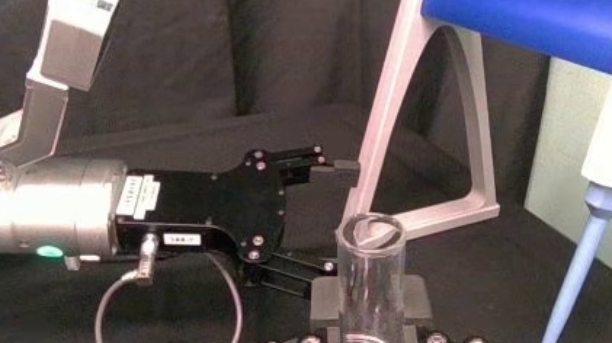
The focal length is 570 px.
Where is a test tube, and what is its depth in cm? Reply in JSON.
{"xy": [372, 239], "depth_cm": 13.8}
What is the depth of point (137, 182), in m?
0.348
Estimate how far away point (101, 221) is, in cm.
32.0
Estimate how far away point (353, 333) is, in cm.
13.9
